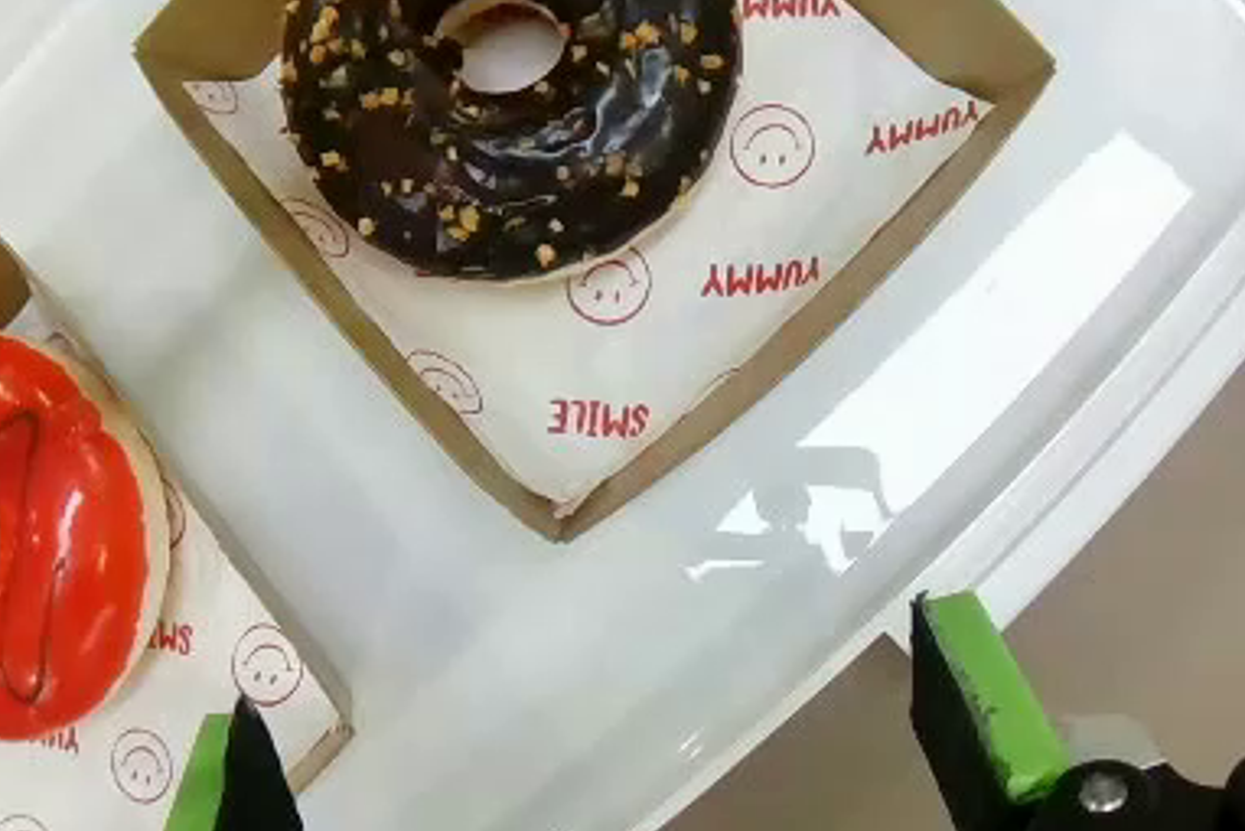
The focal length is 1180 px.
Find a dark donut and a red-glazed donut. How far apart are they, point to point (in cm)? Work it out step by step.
Dark donut: pixel (464, 180), depth ~ 22.0 cm
Red-glazed donut: pixel (1, 653), depth ~ 22.9 cm
Offset in the image plane ~ 13.8 cm
Depth offset = 22.9 - 22.0 = 0.9 cm
Total distance = sqrt(offset in the image plane**2 + depth offset**2) = sqrt(13.8**2 + 0.9**2) = 13.8 cm
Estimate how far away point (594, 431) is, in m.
0.235
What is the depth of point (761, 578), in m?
0.224
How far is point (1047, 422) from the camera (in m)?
0.214
